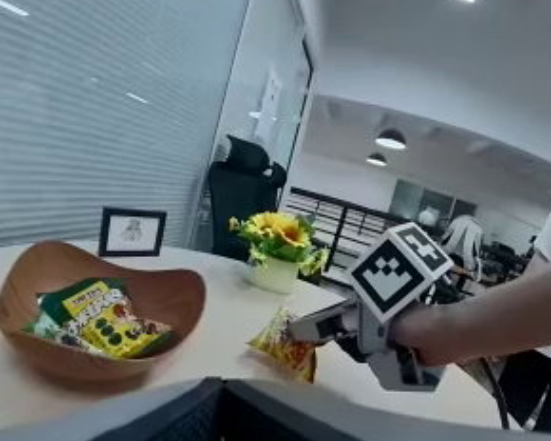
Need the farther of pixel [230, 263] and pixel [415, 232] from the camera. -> Pixel [230, 263].
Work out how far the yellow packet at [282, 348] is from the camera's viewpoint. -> 373mm.
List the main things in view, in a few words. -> Bowl, snack packets, picture frame, flowers, office chair, gripper, table
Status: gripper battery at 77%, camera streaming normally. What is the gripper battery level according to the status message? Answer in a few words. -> 77%
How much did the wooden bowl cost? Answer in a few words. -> Can't tell from the photo.
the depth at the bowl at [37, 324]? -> 217mm.
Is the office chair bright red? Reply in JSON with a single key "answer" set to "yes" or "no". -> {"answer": "no"}
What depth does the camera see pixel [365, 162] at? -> 4229mm.
